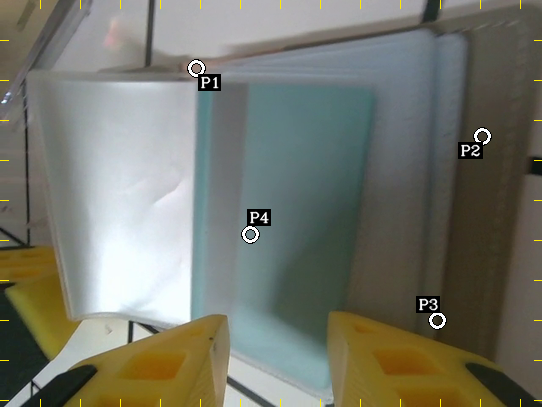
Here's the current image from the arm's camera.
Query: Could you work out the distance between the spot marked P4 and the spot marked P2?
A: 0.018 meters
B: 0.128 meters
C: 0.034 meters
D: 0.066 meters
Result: D
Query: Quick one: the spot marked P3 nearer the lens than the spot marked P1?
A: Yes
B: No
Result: A
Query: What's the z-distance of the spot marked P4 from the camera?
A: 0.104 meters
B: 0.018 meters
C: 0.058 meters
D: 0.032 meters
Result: A
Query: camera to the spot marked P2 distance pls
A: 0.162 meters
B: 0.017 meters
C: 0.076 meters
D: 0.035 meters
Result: C
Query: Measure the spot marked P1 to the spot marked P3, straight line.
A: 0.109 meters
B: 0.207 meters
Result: A
